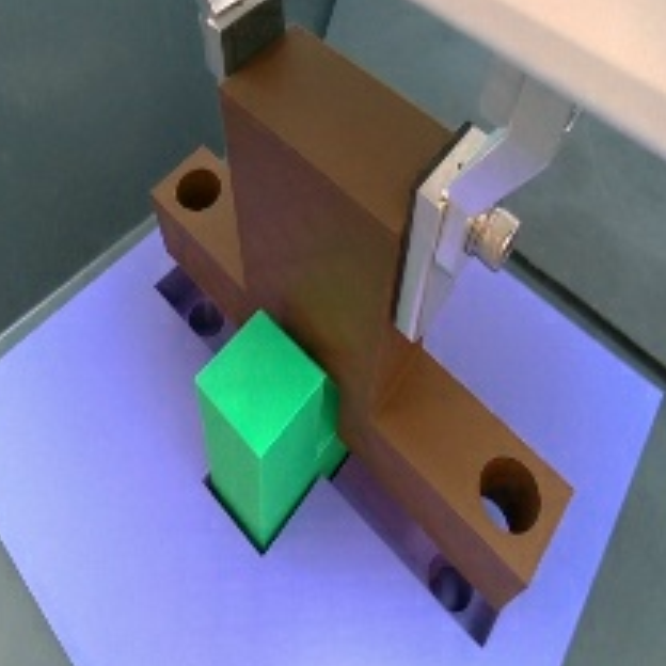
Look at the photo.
Depth-wise, the point at x=155, y=164 exceeds the point at x=283, y=142 by 20.5 centimeters.
Depth-wise, the point at x=222, y=520 exceeds the point at x=280, y=65 by 5.5 centimeters.
Depth-wise, the point at x=129, y=36 exceeds the point at x=561, y=606 by 9.8 centimeters.
The point at x=129, y=36 and the point at x=561, y=606 sit about 31.0 centimeters from each other.
The camera sees the point at x=331, y=417 at a depth of 18.8 centimeters.
